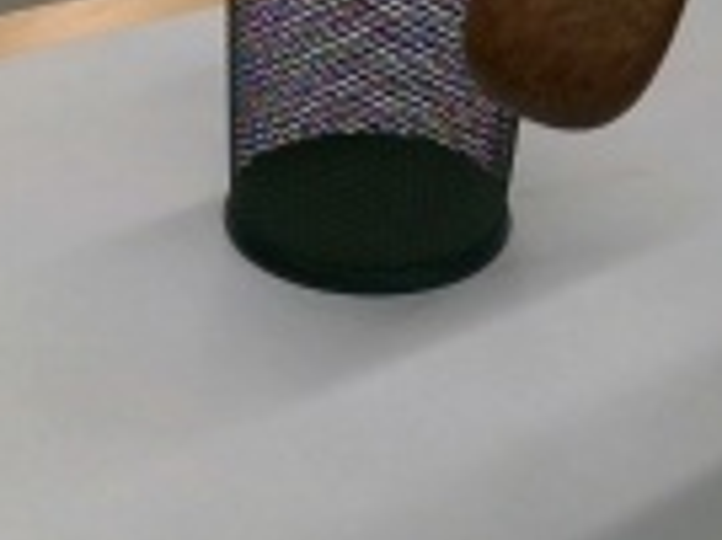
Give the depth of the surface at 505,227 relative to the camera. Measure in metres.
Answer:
0.331 m.
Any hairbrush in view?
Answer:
No.
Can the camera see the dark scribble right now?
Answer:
No.
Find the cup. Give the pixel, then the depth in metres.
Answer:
371,88, 0.283 m
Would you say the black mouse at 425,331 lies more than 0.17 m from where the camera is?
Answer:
This photo doesn't show any black mouse.
